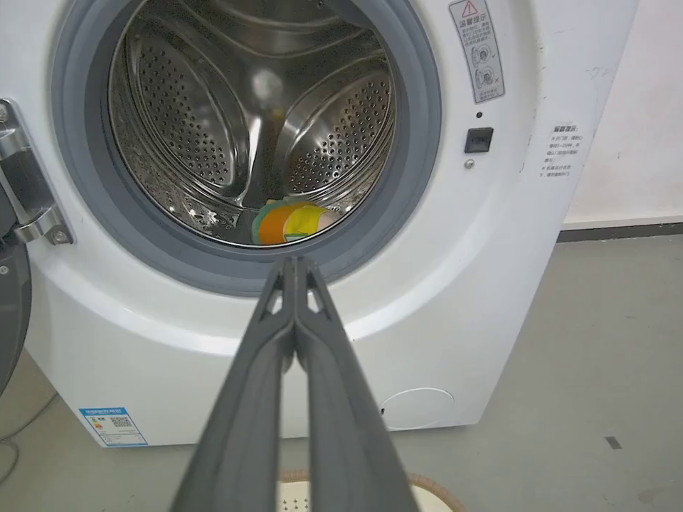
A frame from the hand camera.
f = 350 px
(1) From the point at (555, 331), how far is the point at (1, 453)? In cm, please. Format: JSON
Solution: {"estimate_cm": 110.5}
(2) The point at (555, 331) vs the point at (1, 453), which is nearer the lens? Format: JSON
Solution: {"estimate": "point at (1, 453)"}
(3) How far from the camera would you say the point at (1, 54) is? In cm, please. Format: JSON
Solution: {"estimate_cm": 23.3}
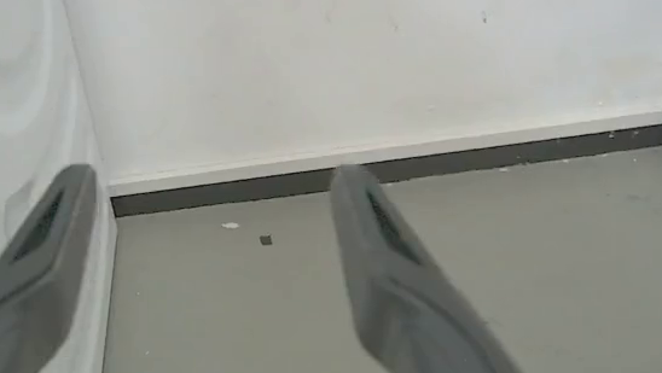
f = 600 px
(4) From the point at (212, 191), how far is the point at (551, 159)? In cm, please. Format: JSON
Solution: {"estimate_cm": 54.7}
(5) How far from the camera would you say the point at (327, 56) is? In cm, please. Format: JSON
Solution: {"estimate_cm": 84.7}
